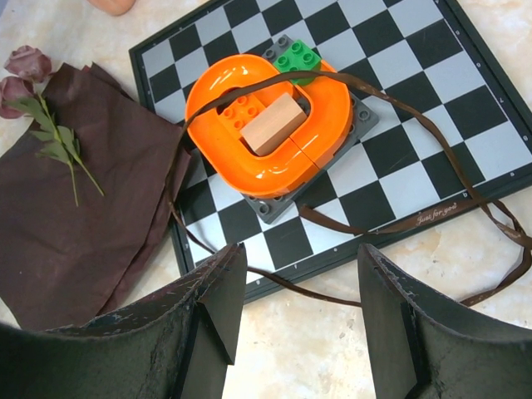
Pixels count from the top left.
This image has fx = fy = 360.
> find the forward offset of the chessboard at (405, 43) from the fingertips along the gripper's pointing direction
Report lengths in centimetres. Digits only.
22.2
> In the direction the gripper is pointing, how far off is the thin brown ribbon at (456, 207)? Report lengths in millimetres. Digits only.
82
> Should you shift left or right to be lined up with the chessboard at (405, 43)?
right
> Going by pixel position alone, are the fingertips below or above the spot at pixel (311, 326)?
above
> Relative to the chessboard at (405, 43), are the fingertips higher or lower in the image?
lower
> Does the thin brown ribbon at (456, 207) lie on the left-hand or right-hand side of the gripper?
right
